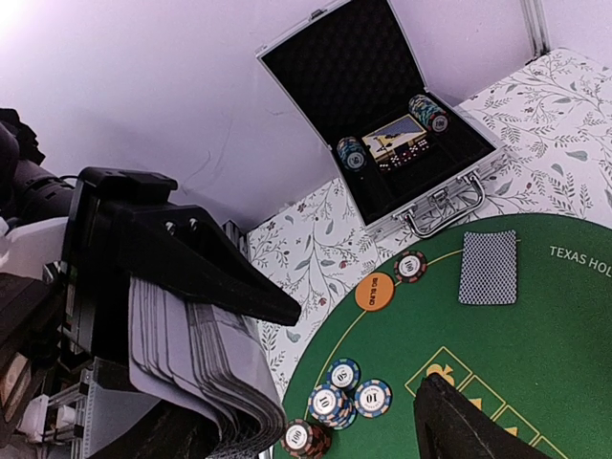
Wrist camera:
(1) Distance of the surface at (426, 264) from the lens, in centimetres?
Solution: 35.4 cm
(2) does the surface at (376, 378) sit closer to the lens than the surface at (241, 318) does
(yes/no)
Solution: no
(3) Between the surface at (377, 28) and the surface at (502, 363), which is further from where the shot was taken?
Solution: the surface at (377, 28)
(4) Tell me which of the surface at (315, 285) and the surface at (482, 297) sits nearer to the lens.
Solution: the surface at (482, 297)
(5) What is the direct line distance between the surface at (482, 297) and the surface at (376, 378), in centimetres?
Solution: 13.8 cm
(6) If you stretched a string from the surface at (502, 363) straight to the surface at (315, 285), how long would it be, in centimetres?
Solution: 25.8 cm
